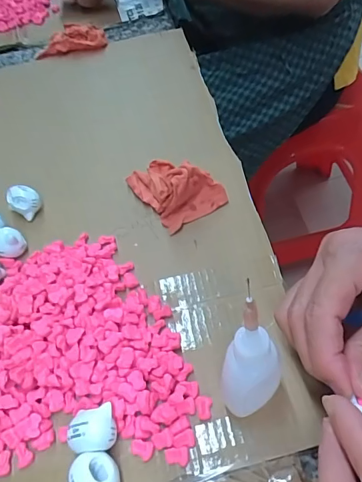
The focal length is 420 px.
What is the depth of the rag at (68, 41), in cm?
47.8
